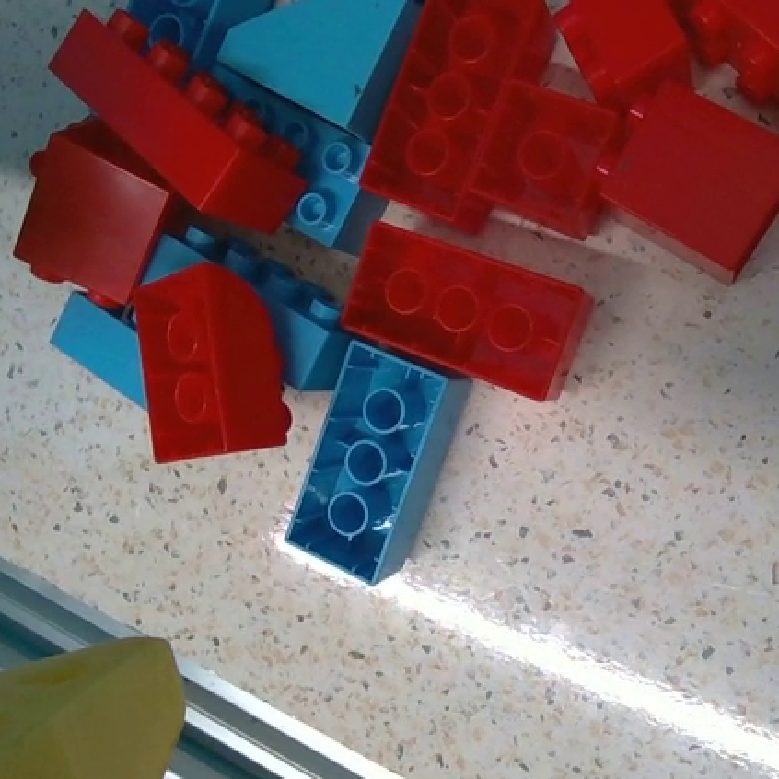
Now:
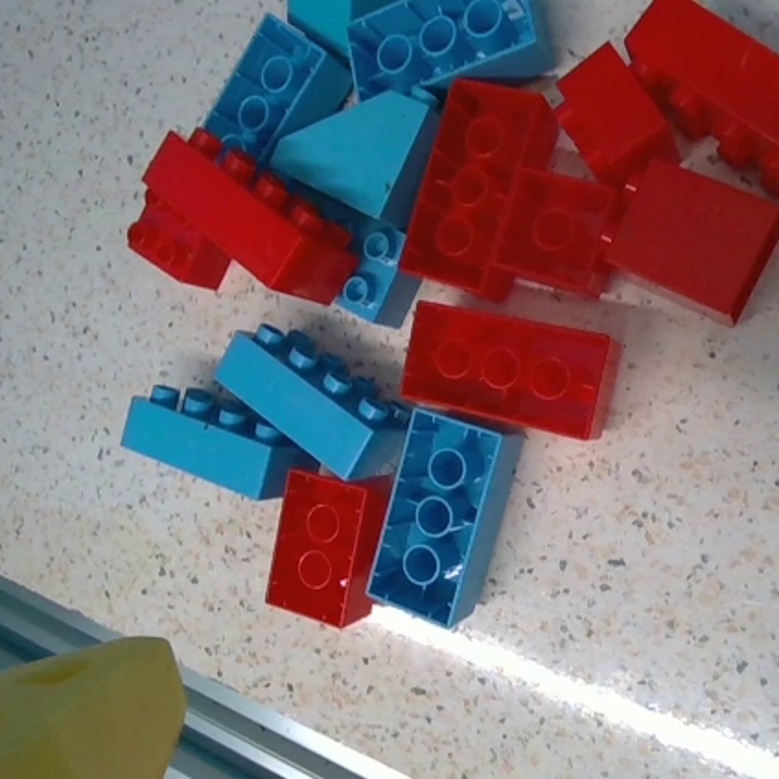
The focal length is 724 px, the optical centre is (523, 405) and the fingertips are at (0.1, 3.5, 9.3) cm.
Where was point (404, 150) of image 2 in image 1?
[378, 46]
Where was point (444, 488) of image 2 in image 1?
[379, 432]
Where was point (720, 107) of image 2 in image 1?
[751, 28]
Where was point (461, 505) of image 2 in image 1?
[397, 452]
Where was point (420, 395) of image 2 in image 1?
[364, 327]
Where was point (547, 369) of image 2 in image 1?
[509, 316]
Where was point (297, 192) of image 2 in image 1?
[243, 94]
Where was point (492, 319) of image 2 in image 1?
[454, 253]
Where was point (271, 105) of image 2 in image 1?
out of view
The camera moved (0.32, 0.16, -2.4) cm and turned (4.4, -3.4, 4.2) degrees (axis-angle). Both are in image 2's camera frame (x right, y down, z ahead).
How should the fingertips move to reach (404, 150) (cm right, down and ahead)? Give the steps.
Same point in image 1: (378, 46)
Lens distortion: small
Without the rotation = (378, 46) rotated by (-4.4, 3.4, -4.2) degrees = (404, 126)
Parallax in y = 126 - 150 = -24 px
Pixels from centre = 126 - 405 = -279 px
Depth = (focal length * move down - pixels from centre * move ahead) / parallax = (724 * 0.16 - (-279) * (-2.4)) / (-24) = (115.84 - 669.6) / (-24) = -553.76 / (-24) = 23.1 cm
Right of the camera = (x - centre x) * depth / focal length = (404 - 523) * 23.1 / 724 = -3.8 cm
Down from the camera = (y - centre y) * depth / focal length = (150 - 405) * 23.1 / 724 = -8.1 cm
Offset = (right, down, depth) - fingertips = (-3.8, -8.1, 23.1) - (0.1, 3.5, 9.3) = (-3.9, -11.6, 13.8) cm
Between the fingers? no
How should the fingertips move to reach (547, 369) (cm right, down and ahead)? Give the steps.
Same point in image 1: (509, 316)
Lens distortion: small
Without the rotation = (509, 316) rotated by (-4.4, 3.4, -4.2) degrees = (548, 372)
Parallax in y = 372 - 369 = 3 px, too small to triangulate
Depth by eye ≈ 21.7 cm
Right of the camera = (x - centre x) * depth / focal length = (547 - 523) * 21.7 / 724 = 0.7 cm
Down from the camera = (y - centre y) * depth / focal length = (369 - 405) * 21.7 / 724 = -1.1 cm
Offset = (right, down, depth) - fingertips = (0.7, -1.1, 21.7) - (0.1, 3.5, 9.3) = (0.6, -4.6, 12.4) cm
Between the fingers? no
